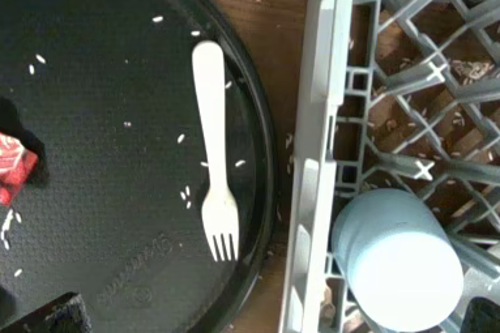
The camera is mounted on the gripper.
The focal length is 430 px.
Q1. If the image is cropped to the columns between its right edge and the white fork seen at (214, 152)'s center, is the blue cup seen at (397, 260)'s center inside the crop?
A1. yes

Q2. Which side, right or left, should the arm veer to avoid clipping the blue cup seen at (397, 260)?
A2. left

